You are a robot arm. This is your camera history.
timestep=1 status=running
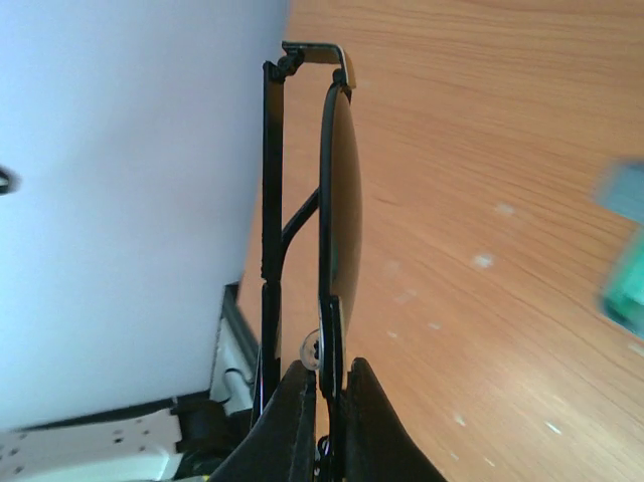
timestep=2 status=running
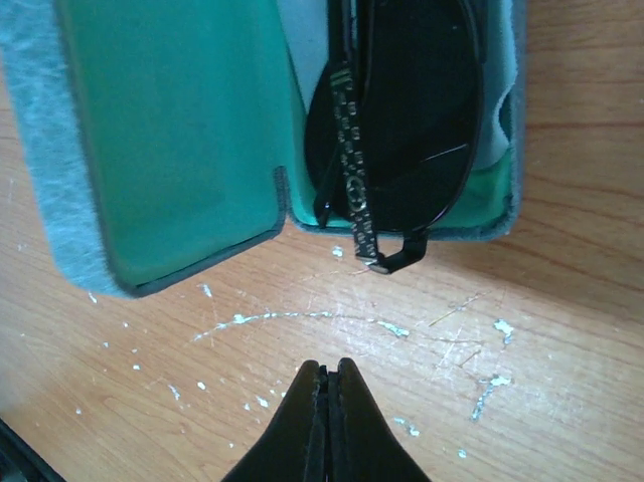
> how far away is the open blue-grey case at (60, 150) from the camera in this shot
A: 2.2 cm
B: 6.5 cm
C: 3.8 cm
B: 6.5 cm
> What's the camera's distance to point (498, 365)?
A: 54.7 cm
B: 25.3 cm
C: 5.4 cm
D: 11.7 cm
D: 11.7 cm
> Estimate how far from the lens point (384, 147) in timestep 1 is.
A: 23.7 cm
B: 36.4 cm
B: 36.4 cm
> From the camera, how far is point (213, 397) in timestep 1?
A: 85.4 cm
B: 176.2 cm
A: 85.4 cm
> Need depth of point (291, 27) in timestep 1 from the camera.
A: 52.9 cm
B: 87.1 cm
A: 52.9 cm
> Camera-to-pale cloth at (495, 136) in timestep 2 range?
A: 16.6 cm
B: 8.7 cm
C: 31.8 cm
B: 8.7 cm
